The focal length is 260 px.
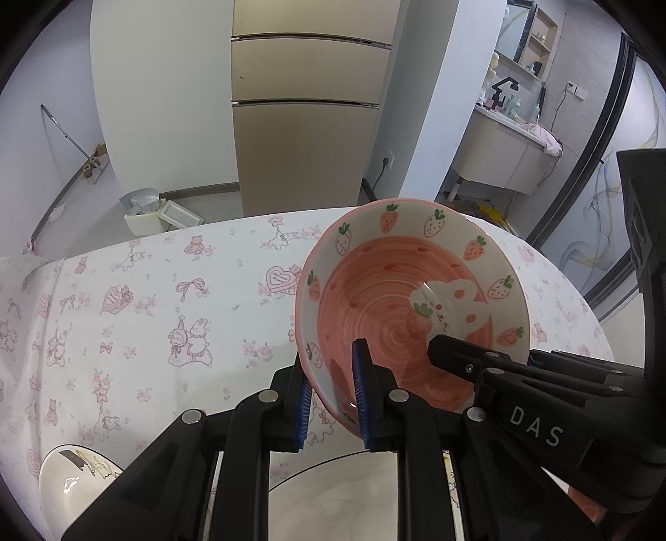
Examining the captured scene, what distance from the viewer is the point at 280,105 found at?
0.686 metres

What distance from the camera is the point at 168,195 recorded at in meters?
1.342

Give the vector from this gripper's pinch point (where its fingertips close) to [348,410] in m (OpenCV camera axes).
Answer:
(0.007, 0.020, -0.032)

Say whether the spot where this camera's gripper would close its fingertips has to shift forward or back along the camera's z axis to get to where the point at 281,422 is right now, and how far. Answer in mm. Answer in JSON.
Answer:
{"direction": "back", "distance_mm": 62}

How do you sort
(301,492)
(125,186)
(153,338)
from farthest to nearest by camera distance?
1. (125,186)
2. (153,338)
3. (301,492)

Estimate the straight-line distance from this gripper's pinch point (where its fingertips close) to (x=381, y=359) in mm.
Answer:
35

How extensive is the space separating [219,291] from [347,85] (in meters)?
0.810

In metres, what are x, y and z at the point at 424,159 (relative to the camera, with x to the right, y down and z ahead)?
(0.432, -0.571, 1.049)

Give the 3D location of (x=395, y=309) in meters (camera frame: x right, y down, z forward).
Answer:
(0.039, 0.018, 0.156)

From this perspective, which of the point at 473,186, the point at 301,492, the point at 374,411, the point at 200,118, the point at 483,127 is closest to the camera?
the point at 374,411

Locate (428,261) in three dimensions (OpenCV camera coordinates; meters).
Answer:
(0.058, -0.012, 0.148)

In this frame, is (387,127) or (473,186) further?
(473,186)

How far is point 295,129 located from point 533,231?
1.817 metres

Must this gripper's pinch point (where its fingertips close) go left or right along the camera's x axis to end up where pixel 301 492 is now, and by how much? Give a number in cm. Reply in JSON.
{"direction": "left", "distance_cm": 1.9}

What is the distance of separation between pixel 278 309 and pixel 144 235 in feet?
4.596

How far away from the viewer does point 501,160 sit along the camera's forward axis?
1054mm

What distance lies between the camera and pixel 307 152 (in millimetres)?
862

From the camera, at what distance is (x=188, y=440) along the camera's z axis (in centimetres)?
5.3

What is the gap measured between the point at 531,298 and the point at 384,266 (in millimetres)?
281

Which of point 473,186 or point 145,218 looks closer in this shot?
point 145,218

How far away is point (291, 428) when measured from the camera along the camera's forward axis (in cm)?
6.7

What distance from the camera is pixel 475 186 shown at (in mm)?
1720

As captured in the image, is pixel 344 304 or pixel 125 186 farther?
pixel 125 186

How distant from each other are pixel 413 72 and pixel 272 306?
1235 millimetres

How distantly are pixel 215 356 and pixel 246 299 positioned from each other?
0.200ft

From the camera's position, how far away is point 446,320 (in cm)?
15.0

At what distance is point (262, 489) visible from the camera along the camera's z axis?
0.042 meters
